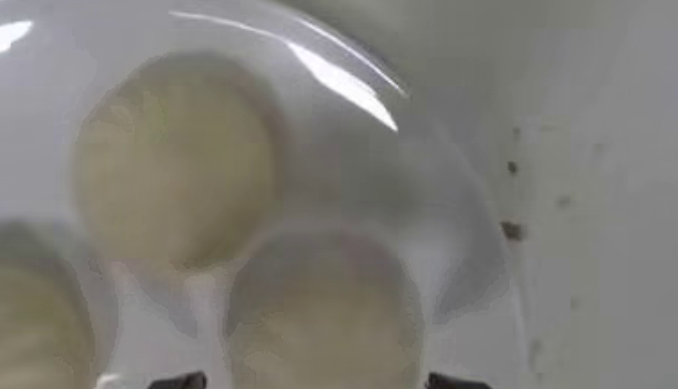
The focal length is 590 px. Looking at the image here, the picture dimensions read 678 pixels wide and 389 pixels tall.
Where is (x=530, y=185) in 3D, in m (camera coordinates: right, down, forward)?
(0.089, -0.004, 0.285)

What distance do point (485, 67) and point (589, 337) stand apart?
0.14 meters

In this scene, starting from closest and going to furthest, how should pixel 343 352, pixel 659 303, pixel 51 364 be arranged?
1. pixel 51 364
2. pixel 343 352
3. pixel 659 303

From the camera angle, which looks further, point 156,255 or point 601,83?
point 601,83

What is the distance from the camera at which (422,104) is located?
0.873 ft

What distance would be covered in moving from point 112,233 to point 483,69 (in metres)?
0.18

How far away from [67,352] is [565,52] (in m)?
0.26

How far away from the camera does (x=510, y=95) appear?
0.940 feet

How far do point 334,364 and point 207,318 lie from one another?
0.193 ft

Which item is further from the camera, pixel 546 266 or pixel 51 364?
pixel 546 266

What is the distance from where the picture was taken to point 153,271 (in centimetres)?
23.7

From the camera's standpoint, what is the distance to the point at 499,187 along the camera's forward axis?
0.922 ft

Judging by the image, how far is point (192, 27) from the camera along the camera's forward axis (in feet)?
0.75

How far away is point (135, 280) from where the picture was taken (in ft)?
0.77

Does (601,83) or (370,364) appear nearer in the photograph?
(370,364)

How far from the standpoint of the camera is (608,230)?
0.960 ft

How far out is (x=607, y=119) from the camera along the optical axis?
11.70 inches

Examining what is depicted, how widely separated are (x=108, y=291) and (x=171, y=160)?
0.196ft

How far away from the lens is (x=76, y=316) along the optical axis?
0.23 metres

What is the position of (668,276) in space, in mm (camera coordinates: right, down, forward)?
(161, 41, 299)

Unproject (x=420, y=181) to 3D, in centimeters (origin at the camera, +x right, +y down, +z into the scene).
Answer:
(3.5, -0.5, 25.9)

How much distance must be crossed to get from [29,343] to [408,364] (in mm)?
159

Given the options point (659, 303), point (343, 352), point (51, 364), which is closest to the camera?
point (51, 364)
